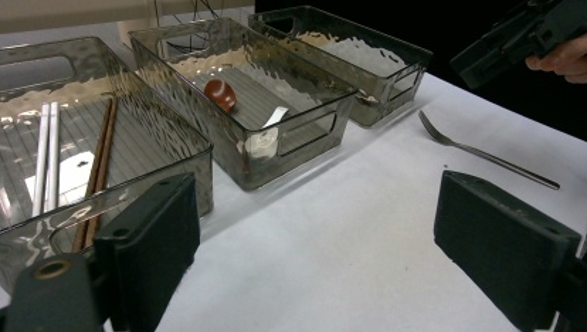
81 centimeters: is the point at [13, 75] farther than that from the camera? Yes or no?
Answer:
No
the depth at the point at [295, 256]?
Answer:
The depth is 26.4 centimeters.
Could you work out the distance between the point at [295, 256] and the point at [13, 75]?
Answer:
Estimated: 38.3 centimeters.
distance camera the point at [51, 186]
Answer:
Depth: 28.1 centimeters.
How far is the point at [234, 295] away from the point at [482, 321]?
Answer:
About 19.7 centimeters, straight-line.
